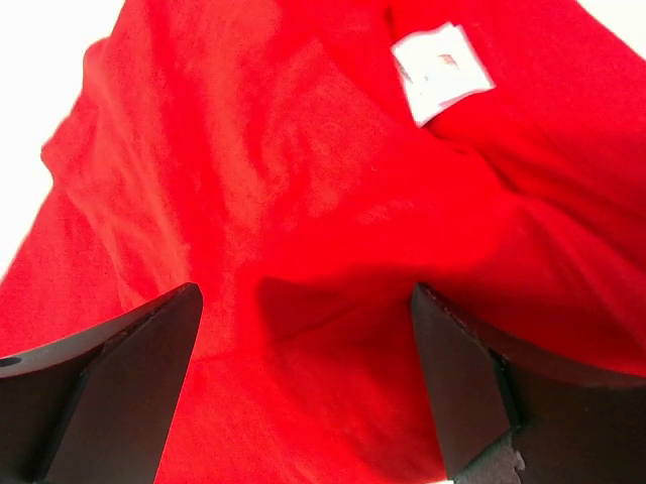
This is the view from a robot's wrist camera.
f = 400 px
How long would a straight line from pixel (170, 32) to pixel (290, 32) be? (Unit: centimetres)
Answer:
~6.6 centimetres
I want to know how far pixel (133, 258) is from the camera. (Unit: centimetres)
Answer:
~20.9 centimetres
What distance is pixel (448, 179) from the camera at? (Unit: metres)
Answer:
~0.137 metres
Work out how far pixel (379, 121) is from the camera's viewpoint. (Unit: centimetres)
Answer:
~14.8 centimetres
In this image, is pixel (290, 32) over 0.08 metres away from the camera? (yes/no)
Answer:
yes
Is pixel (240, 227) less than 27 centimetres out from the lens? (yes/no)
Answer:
yes
